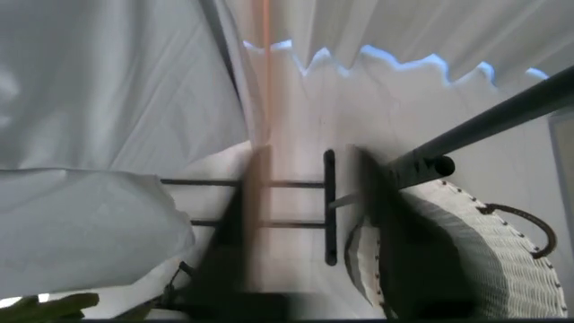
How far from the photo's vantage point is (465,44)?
103.8 centimetres

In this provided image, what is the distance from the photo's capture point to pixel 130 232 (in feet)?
1.60

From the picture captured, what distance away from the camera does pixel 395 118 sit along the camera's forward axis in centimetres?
114.4

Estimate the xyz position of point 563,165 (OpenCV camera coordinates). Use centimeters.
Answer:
(109.3, 2.3, 111.4)

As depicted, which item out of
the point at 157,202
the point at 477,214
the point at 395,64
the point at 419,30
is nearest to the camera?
the point at 157,202

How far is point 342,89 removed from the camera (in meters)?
1.17

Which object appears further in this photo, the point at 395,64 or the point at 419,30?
the point at 395,64

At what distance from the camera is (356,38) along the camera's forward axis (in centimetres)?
96.6

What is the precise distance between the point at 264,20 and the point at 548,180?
124.7 centimetres

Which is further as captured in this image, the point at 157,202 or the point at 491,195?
the point at 491,195

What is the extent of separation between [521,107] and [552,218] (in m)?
1.24

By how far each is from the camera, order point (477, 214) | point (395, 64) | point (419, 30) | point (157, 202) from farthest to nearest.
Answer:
point (395, 64) > point (419, 30) > point (477, 214) > point (157, 202)

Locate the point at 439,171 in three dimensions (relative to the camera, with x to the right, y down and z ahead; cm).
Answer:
(17.7, 1.3, 32.8)

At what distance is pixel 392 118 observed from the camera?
114.4 centimetres

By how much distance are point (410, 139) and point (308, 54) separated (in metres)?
0.51

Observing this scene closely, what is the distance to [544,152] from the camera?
3.731ft

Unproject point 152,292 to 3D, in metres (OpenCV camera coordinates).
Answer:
(-0.456, 0.454, 0.987)

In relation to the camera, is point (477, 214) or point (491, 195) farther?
point (491, 195)

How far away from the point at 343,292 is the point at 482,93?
38.36 inches

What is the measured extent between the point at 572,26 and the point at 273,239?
3.762 ft

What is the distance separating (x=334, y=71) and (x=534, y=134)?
846 mm

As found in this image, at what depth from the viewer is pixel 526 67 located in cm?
103.0

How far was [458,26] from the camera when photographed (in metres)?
0.98
